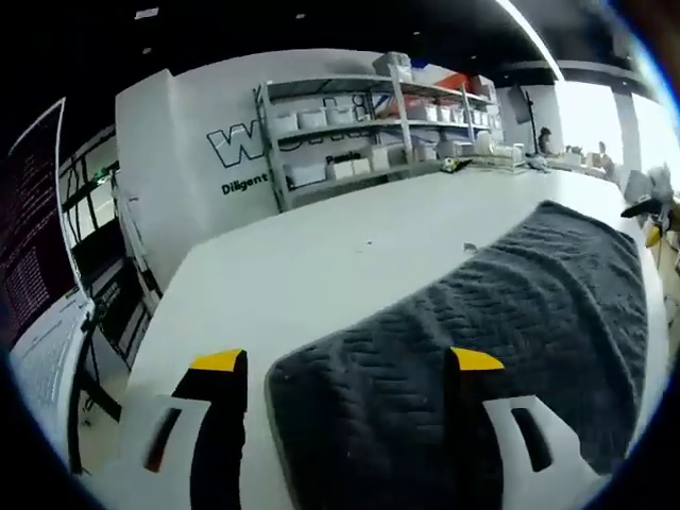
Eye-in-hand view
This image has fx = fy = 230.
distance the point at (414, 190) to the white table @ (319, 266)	0.621 m
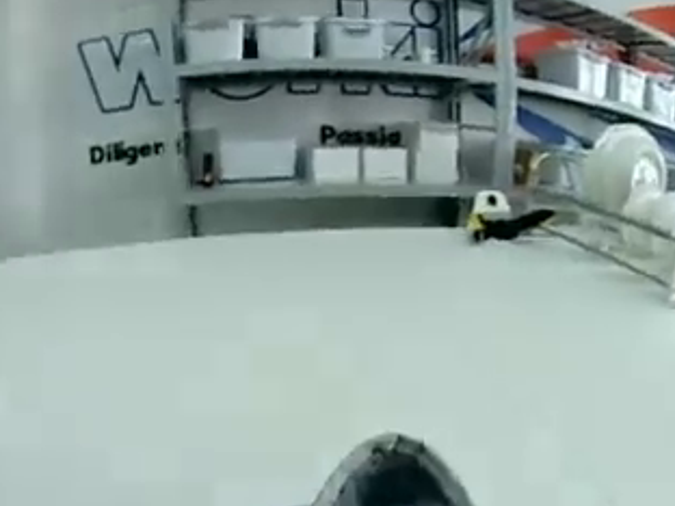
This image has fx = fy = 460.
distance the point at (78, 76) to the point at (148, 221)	0.953 m
